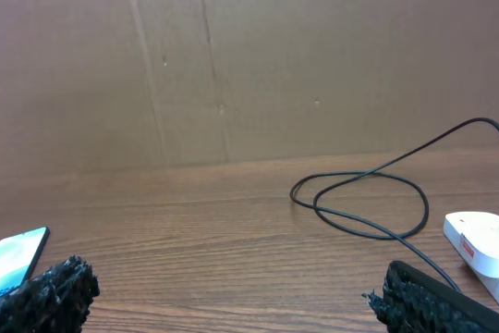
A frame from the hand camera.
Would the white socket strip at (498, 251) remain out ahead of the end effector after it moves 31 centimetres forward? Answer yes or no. No
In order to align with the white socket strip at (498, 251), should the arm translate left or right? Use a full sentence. With respect to the fingers, the white socket strip at (498, 251) is located on the right.
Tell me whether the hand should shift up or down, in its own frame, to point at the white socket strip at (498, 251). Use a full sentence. To aim directly at the white socket strip at (498, 251), the end effector must shift, in its own frame, down.
